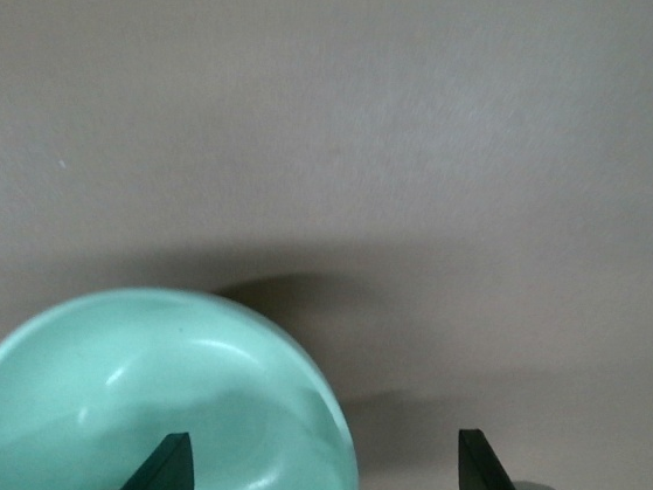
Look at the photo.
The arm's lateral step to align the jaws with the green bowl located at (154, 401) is 7.3 centimetres to the left.
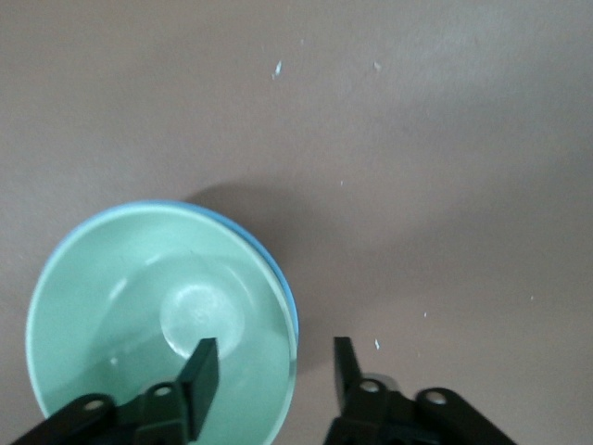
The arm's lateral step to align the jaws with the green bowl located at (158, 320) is 7.4 centimetres to the left.
